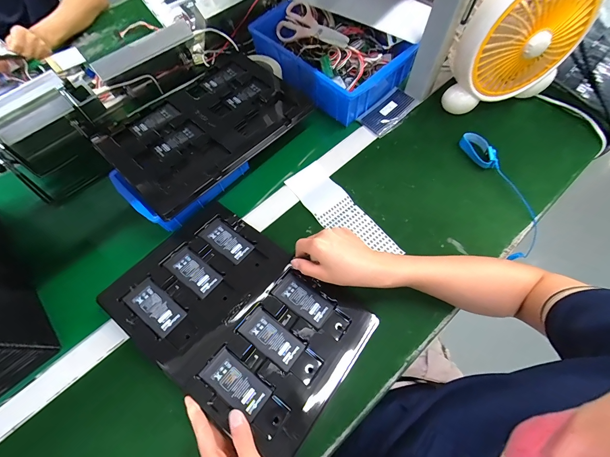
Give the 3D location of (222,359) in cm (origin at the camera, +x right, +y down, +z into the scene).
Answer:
(-10.8, 17.1, 38.2)

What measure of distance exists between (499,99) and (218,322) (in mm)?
637

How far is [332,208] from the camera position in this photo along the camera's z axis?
50.7 centimetres

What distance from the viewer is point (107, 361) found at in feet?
1.38

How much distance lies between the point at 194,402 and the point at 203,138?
0.39 m

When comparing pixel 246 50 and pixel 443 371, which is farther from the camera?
pixel 246 50

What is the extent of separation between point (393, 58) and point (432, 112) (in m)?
0.13

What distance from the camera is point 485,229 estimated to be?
488 millimetres

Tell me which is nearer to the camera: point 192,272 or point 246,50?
point 192,272

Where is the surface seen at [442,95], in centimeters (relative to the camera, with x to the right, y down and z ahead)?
(26.3, -25.5, 56.1)

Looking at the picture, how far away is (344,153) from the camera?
543 millimetres

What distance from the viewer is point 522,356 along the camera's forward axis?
59.0cm

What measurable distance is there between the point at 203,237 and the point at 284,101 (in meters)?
0.28

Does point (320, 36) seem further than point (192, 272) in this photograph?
Yes

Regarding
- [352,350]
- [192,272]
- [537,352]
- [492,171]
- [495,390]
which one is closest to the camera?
[495,390]

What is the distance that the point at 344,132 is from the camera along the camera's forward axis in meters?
0.59

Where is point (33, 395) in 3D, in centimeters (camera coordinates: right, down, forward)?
(-38.3, 23.6, 41.3)

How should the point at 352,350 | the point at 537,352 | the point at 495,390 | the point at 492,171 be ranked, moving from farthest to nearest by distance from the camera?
1. the point at 537,352
2. the point at 492,171
3. the point at 352,350
4. the point at 495,390

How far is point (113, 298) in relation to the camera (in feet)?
1.34

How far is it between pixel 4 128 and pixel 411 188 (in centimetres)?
67.5

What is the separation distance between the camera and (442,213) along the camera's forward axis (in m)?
0.49

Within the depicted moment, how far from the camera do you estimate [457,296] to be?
1.315 feet

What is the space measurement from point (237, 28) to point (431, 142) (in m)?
0.46
